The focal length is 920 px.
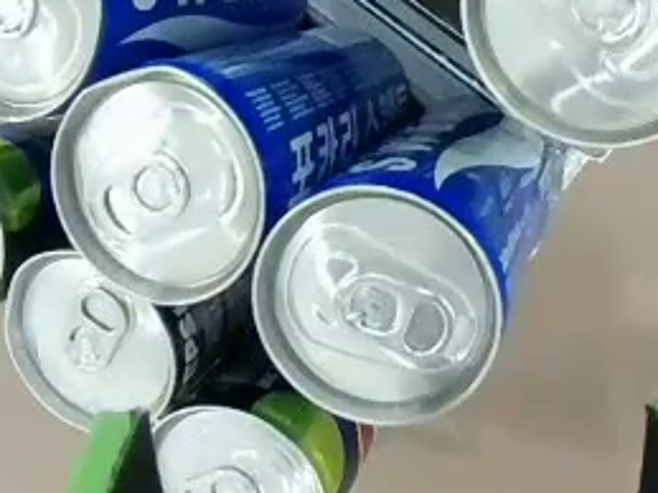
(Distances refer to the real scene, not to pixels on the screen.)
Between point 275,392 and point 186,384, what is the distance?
23 millimetres

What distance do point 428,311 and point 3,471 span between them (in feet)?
1.08

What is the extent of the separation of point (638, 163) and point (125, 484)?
0.22m

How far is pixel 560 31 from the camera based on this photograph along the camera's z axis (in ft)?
0.51

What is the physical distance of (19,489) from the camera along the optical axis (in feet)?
1.43

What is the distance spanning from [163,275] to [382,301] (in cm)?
5.0

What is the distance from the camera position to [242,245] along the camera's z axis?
0.623 feet

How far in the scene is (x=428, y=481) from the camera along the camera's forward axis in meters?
0.36

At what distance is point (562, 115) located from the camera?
16.1cm

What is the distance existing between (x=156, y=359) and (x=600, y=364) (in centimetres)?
17.2

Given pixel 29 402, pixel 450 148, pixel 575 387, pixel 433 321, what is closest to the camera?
pixel 433 321

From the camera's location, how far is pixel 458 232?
0.17 meters

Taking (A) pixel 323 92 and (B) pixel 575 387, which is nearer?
(A) pixel 323 92

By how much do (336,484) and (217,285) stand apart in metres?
0.07

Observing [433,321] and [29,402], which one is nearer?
[433,321]

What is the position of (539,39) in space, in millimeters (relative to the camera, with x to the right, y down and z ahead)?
(38, -37, 158)

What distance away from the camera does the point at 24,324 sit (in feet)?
0.79

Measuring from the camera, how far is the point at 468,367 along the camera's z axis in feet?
0.61

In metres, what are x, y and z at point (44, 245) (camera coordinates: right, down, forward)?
(-0.079, 0.001, 0.246)

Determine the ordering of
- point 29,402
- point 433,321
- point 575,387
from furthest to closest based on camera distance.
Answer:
1. point 29,402
2. point 575,387
3. point 433,321

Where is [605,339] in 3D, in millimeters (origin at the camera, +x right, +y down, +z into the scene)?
(99, 35, 319)

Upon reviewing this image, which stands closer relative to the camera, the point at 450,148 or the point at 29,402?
the point at 450,148

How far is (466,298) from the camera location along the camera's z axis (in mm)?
180
